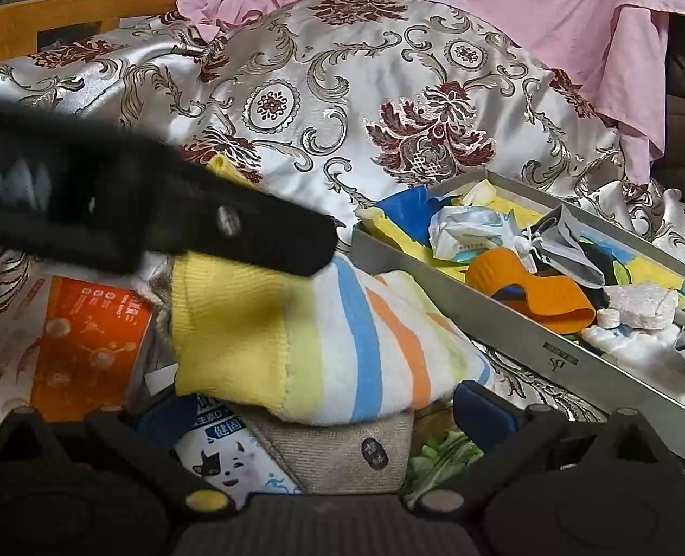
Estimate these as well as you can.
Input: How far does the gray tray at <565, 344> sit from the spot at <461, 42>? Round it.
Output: 20 inches.
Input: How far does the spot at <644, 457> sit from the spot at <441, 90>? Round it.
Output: 20 inches.
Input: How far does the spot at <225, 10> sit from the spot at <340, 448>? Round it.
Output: 32 inches.
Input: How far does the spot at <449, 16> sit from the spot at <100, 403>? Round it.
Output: 27 inches.
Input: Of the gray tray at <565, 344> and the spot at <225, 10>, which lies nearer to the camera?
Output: The gray tray at <565, 344>.
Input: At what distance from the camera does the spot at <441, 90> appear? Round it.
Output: 19 inches.
